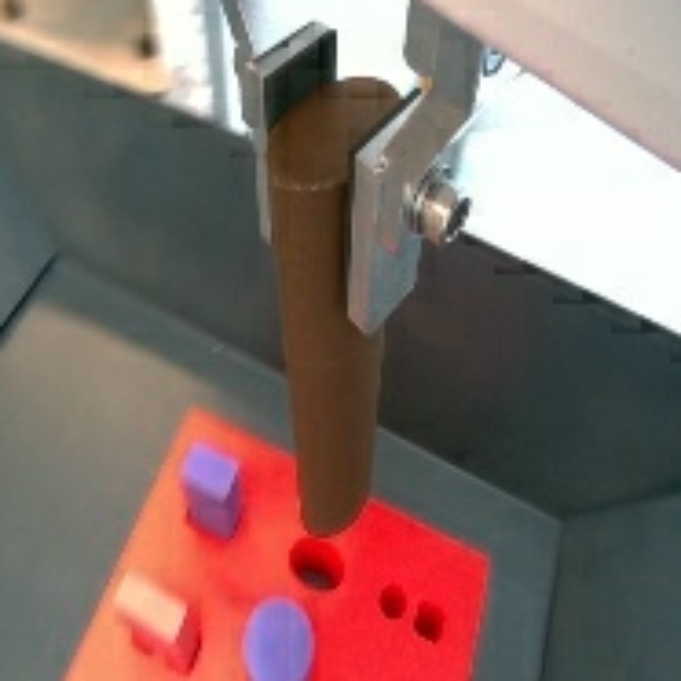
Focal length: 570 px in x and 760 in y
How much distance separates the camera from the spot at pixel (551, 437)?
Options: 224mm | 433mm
433mm
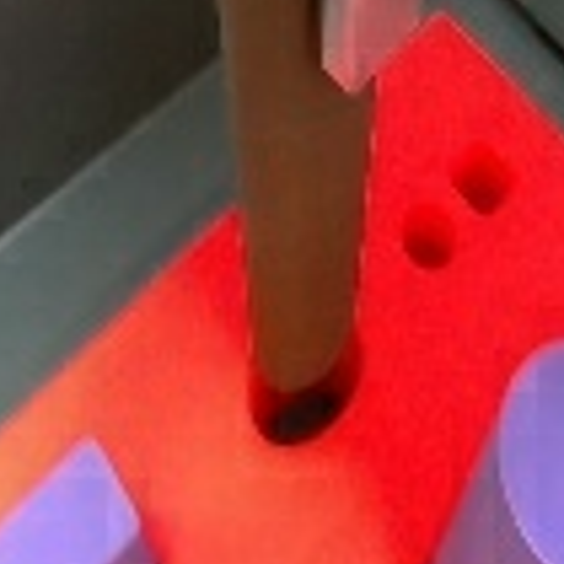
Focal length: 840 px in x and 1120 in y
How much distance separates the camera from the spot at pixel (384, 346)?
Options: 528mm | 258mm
258mm
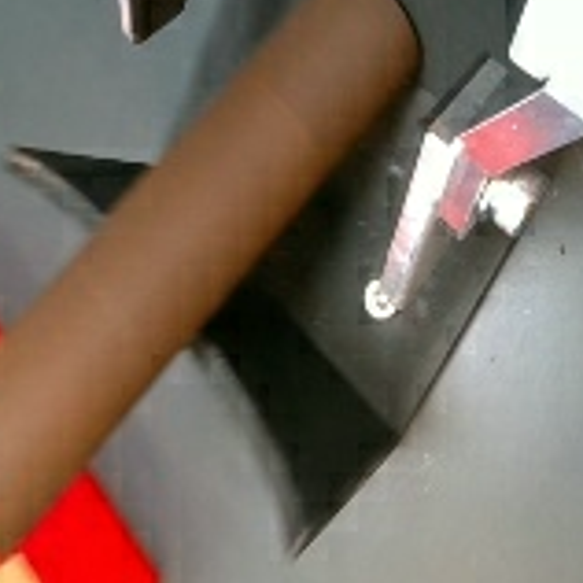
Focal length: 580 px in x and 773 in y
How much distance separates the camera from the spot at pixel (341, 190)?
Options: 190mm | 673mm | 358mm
190mm
